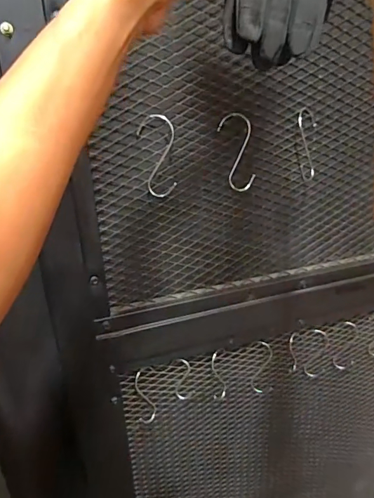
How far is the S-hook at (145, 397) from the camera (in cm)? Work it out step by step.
Edges: (140, 369), (147, 424)
Actual size ~ 10.6 cm
Apparent size = sqrt((147 - 140)**2 + (424 - 369)**2) = 55 px
Focal length ~ 390 px
Depth = focal length * actual size / apparent size = 390 * 10.6 / 55 = 75.2 cm
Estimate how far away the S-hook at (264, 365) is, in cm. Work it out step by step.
Edges: (266, 342), (257, 394)
Actual size ~ 11.0 cm
Apparent size = sqrt((266 - 257)**2 + (394 - 342)**2) = 53 px
Depth = focal length * actual size / apparent size = 390 * 11.0 / 53 = 80.9 cm
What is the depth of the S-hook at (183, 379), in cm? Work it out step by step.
Edges: (185, 359), (180, 400)
Actual size ~ 8.1 cm
Apparent size = sqrt((185 - 180)**2 + (400 - 359)**2) = 41 px
Depth = focal length * actual size / apparent size = 390 * 8.1 / 41 = 77.0 cm
